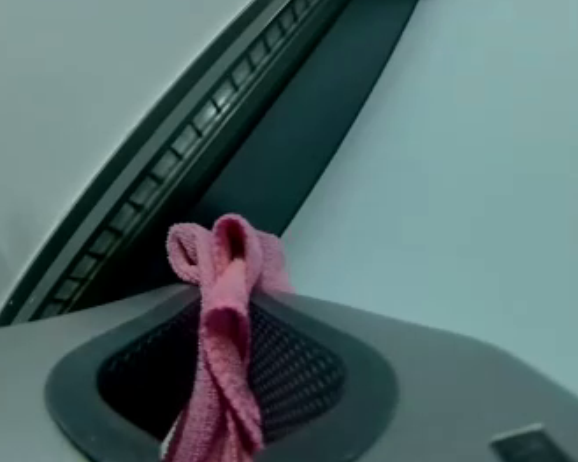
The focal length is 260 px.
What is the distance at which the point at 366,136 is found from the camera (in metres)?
0.13

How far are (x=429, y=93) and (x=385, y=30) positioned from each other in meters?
0.08

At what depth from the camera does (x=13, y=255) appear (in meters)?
0.13

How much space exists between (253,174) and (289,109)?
0.04 metres

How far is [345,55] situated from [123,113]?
15.8 cm

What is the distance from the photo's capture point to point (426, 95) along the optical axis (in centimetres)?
12.4

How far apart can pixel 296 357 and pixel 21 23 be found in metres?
0.25

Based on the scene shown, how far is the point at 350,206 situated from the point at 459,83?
85 mm

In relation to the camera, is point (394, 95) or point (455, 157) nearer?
point (455, 157)

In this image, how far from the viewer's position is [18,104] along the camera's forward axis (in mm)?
106

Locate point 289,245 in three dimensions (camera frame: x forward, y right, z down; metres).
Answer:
(0.126, 0.000, 0.007)

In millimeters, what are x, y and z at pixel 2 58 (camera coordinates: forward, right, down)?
(87, -190, -104)

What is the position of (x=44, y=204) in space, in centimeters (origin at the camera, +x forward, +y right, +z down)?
(13.8, -16.7, -0.8)

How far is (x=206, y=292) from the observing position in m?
0.10

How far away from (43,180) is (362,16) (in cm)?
25.4

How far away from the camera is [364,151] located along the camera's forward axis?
0.13 m

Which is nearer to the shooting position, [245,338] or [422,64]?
[245,338]

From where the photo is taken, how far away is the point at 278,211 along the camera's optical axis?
143 mm

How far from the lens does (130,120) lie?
0.506ft

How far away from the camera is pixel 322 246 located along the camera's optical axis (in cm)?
11.6

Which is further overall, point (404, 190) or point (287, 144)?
point (287, 144)
